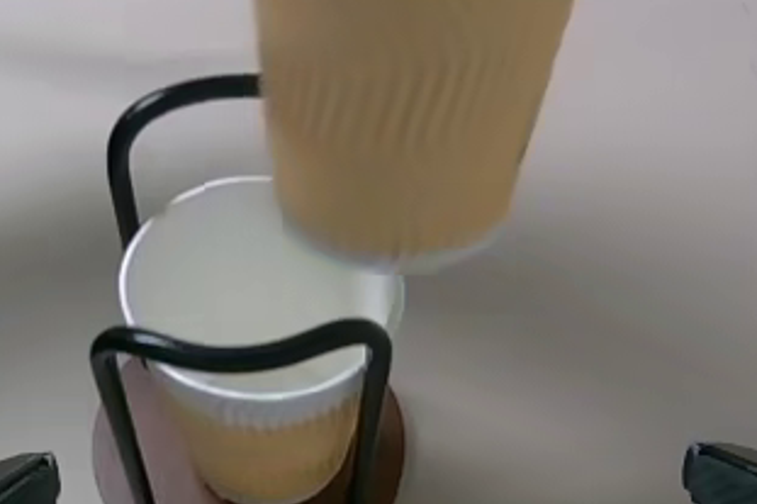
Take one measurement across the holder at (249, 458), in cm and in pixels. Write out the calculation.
True span ≈ 10.0 cm
Edges: (96, 463), (405, 453)
Span in pixels = √((405 - 96)² + (463 - 453)²) = 309 px
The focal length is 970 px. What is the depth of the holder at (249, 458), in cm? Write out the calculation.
Depth = focal length · true span / span in pixels = 970 · 10.0 / 309 = 31.4 cm
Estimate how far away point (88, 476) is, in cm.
31.4
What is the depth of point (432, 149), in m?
0.192
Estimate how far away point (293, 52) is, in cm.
18.7
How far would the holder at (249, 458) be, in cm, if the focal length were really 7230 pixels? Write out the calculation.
Depth = focal length · true span / span in pixels = 7230 · 10.0 / 309 = 234.0 cm
